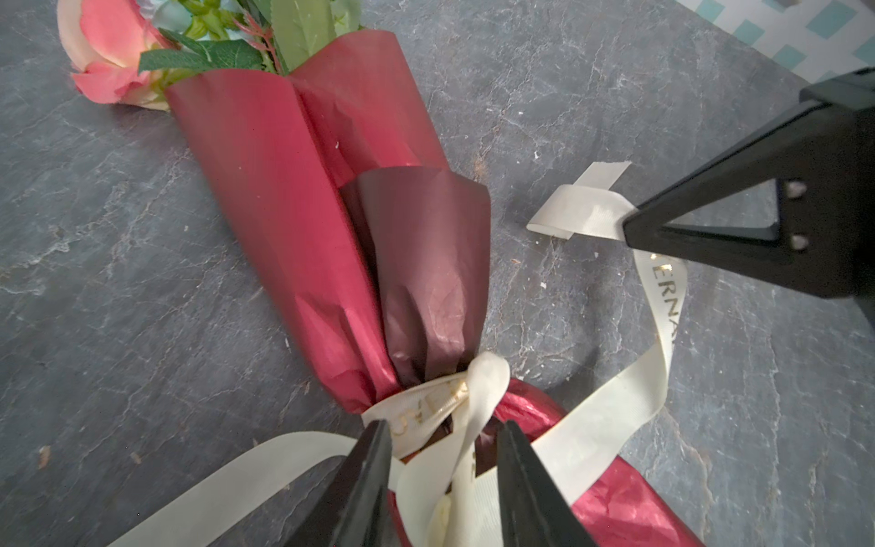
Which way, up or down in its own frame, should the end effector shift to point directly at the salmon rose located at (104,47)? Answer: up
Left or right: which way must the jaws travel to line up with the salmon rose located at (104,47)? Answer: left
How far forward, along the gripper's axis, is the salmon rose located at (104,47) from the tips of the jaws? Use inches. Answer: 6.6
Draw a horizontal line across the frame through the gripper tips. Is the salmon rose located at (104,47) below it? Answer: no
